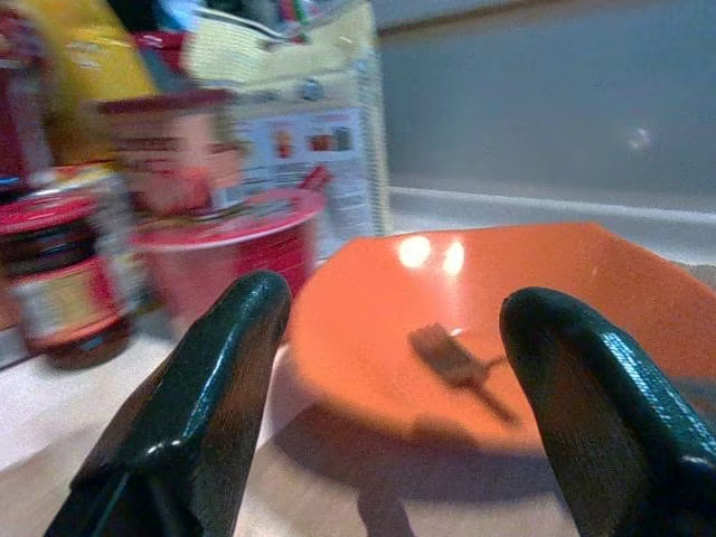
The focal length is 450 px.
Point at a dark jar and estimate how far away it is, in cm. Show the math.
Location: (75, 323)
Edge pixels: (38, 197), (85, 366)
Size in pixels = sqrt((85 - 38)^2 + (366 - 197)^2) = 175 px
Physical size ≈ 11.2 cm
Distance from the camera = focal length * physical size / size in pixels = 450 * 11.2 / 175 = 28.8 cm
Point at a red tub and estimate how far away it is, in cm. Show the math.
Location: (195, 257)
Edge pixels: (153, 283), (315, 226)
Size in pixels = sqrt((315 - 153)^2 + (283 - 226)^2) = 172 px
Physical size ≈ 10.4 cm
Distance from the camera = focal length * physical size / size in pixels = 450 * 10.4 / 172 = 27.2 cm
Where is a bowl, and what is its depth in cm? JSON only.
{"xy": [384, 288], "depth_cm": 27.4}
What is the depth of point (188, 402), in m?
0.060
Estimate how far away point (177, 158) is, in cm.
28.0
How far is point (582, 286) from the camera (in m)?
0.252
